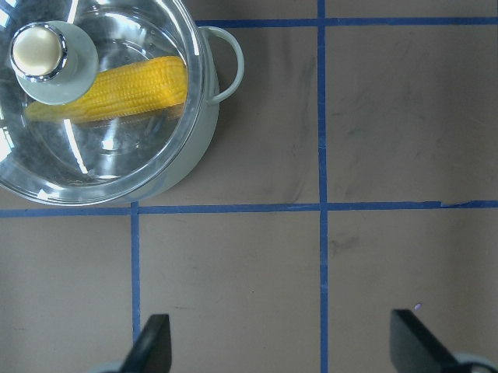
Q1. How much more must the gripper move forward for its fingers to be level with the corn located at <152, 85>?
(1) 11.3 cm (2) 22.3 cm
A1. 2

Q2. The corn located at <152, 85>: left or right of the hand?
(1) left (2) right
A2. 1

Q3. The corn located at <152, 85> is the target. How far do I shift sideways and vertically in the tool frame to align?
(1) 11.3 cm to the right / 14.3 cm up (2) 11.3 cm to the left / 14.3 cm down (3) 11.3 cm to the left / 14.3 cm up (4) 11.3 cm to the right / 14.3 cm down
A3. 3

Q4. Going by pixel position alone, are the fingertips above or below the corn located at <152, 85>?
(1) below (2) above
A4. 1

